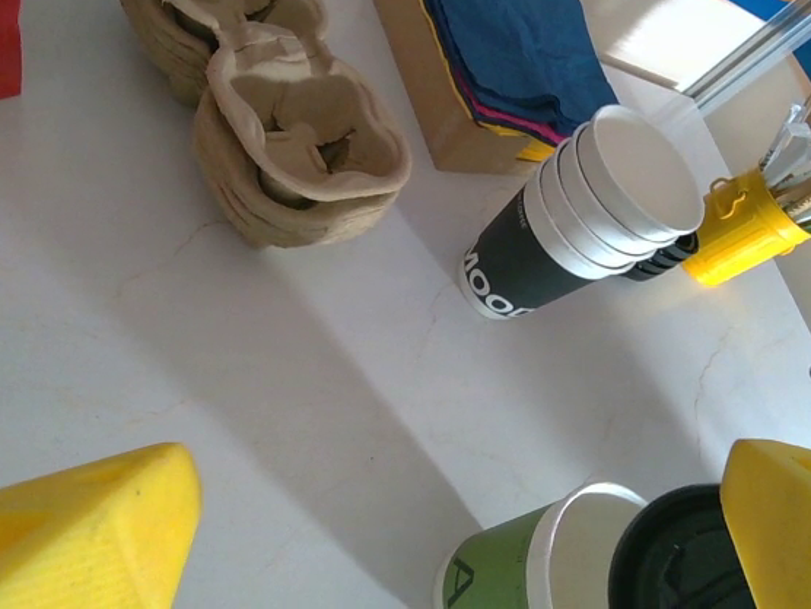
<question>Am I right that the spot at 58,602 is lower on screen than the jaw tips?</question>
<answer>Yes</answer>
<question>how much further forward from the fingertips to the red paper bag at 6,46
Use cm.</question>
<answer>22.4 cm</answer>
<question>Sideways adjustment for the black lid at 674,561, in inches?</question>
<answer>Right by 3.4 in</answer>
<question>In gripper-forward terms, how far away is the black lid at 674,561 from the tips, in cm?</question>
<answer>8.2 cm</answer>
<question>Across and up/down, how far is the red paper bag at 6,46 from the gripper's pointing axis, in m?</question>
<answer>Left by 0.220 m / up by 0.045 m</answer>
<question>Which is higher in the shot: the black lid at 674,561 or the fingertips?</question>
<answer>The fingertips</answer>
